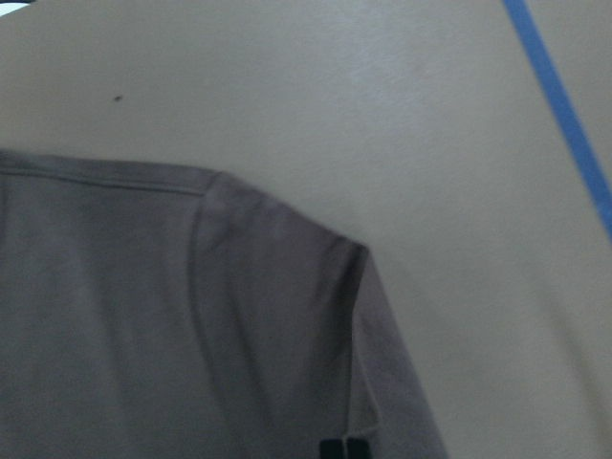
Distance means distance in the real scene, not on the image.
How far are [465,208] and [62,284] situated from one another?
0.210 meters

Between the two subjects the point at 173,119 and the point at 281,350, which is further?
the point at 173,119

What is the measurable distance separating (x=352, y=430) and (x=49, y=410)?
0.153 metres

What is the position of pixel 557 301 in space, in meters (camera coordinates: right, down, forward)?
(0.115, 0.034, 0.203)

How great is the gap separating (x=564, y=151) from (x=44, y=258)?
271 millimetres

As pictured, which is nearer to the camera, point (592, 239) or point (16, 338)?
point (592, 239)

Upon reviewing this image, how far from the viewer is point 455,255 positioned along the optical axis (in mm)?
212

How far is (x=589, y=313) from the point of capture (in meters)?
0.200

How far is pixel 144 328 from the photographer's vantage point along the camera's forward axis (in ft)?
0.734

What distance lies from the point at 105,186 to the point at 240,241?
0.081 m

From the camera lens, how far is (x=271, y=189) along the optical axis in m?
0.228

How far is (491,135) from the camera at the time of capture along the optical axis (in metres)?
0.218

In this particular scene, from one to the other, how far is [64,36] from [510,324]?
28.6 centimetres

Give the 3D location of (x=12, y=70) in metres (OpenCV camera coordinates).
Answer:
(-0.172, -0.092, 0.257)

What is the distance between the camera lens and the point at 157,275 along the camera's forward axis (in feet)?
0.746

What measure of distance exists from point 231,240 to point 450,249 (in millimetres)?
108

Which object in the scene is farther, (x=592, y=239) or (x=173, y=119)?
(x=173, y=119)

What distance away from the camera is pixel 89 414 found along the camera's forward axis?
0.221m

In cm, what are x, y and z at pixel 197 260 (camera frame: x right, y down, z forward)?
(-5.6, 1.7, 22.6)

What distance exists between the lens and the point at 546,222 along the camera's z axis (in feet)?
0.684

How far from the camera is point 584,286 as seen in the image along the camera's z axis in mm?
202
